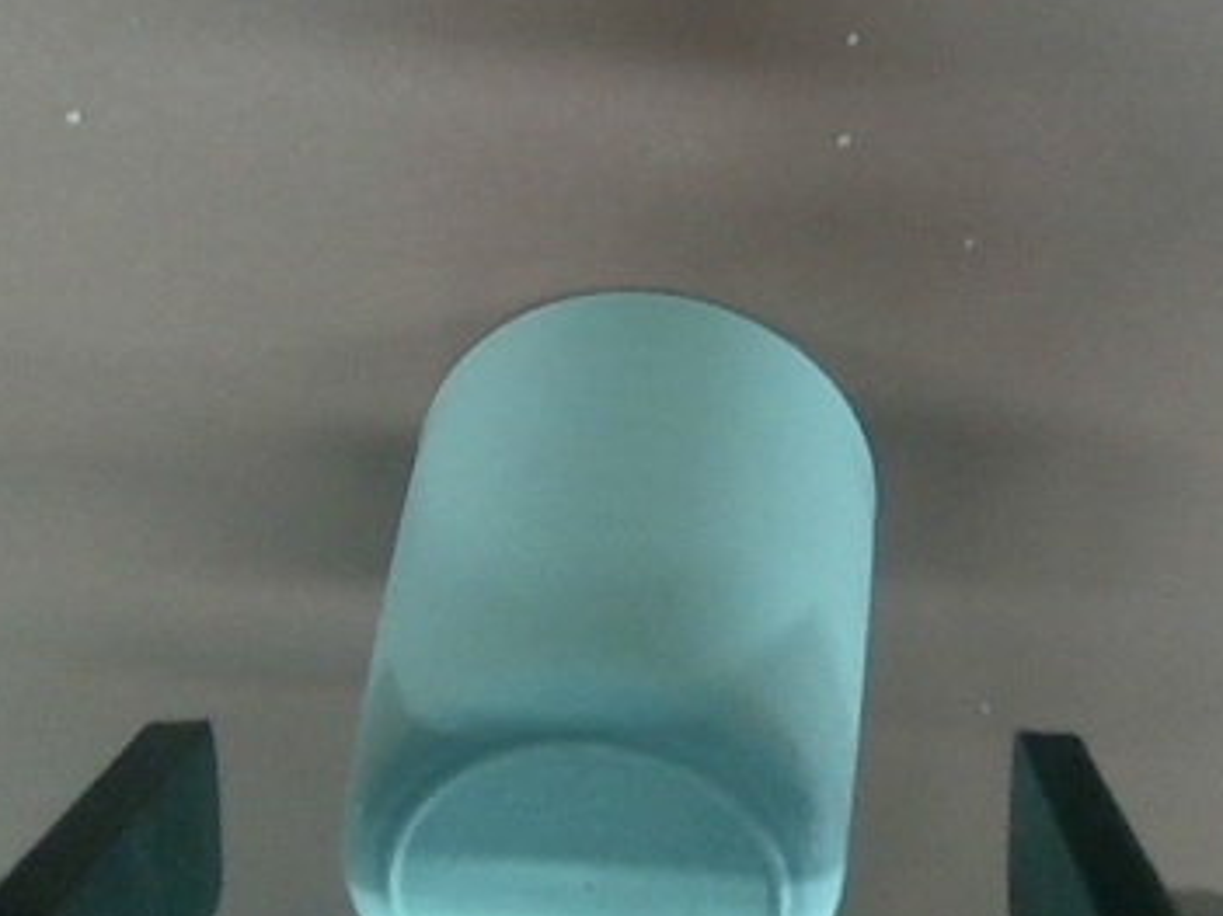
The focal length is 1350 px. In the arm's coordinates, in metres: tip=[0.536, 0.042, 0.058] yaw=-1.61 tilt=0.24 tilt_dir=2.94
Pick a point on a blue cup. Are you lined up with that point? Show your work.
Blue cup: pixel (611, 722)
Spot straight below the gripper: (627, 764)
Gap right in the picture: about 0.001 m
Gap up in the picture: about 0.022 m
Picture right, in the arm's axes = (cos(yaw), sin(yaw)) = (cos(-1.61), sin(-1.61)) = (-0.039, -0.999)
Picture up, in the arm's axes = (-sin(yaw), cos(yaw)) = (0.999, -0.039)
Move = gap right * picture right + gap up * picture up = 0.001 * (-0.039, -0.999) + 0.022 * (0.999, -0.039) = (0.022, -0.002) m
New position = tip + move = (0.536, 0.042) + (0.022, -0.002) = (0.558, 0.040) m
Length of the move = sqrt(0.022^2 + (-0.002)^2) = 0.022 m
Lined up (within 0.02 m)? 0.022 >= 0.02, so no
